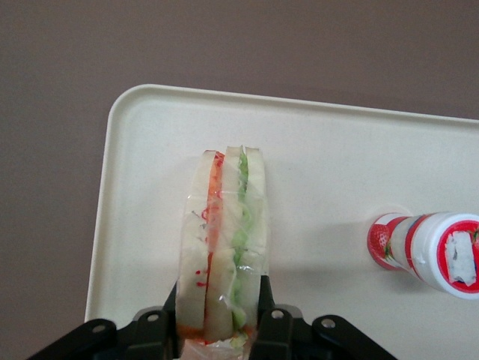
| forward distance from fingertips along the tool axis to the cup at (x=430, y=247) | 1.6 cm. |
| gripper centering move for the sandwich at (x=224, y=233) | Right by 0.4 cm; up by 3.5 cm. |
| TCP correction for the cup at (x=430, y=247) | Right by 12.9 cm; up by 1.1 cm. |
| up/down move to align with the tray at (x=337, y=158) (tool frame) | Up by 5.8 cm. |
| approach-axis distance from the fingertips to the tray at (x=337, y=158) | 10.8 cm. |
